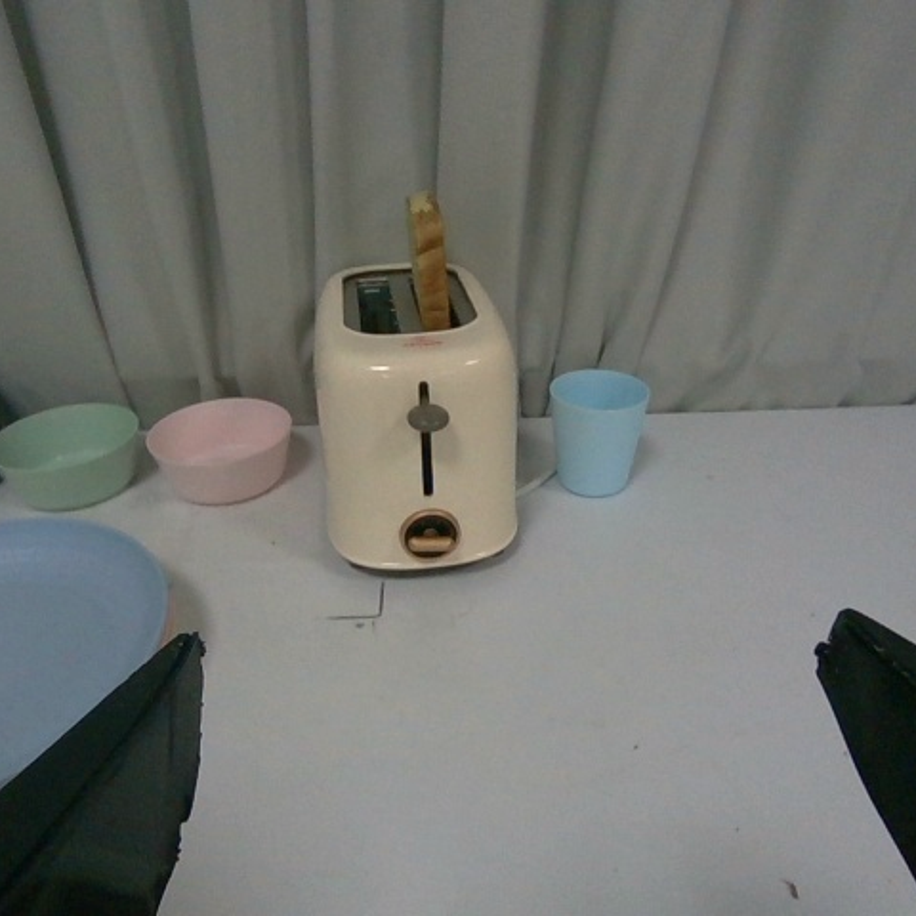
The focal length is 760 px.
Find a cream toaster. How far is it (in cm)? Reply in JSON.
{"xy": [416, 405], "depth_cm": 45.5}
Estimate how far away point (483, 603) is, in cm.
50.1
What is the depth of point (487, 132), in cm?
56.7
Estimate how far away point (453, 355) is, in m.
0.466
